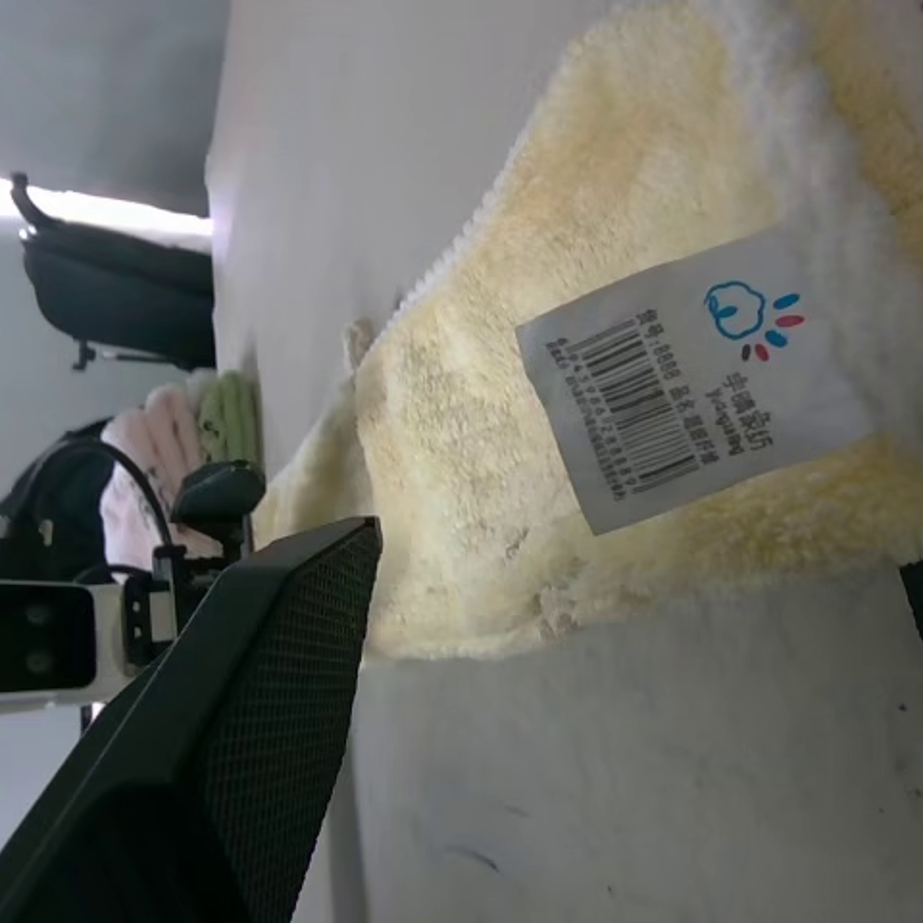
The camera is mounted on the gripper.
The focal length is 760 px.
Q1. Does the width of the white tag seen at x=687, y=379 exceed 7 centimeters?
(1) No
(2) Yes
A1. (1) No

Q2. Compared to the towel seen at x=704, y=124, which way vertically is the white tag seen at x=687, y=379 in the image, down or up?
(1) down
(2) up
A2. (1) down

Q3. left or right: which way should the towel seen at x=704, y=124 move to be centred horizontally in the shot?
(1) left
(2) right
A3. (1) left

